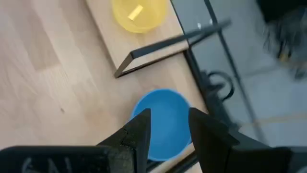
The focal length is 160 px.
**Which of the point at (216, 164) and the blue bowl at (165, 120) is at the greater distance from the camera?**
The blue bowl at (165, 120)

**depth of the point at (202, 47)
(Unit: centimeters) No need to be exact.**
About 150 centimeters

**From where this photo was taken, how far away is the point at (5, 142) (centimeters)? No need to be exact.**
About 28 centimeters

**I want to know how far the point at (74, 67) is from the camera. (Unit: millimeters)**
About 336 millimeters

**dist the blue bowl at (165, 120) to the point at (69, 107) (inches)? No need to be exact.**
About 8 inches

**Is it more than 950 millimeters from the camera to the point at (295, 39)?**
Yep

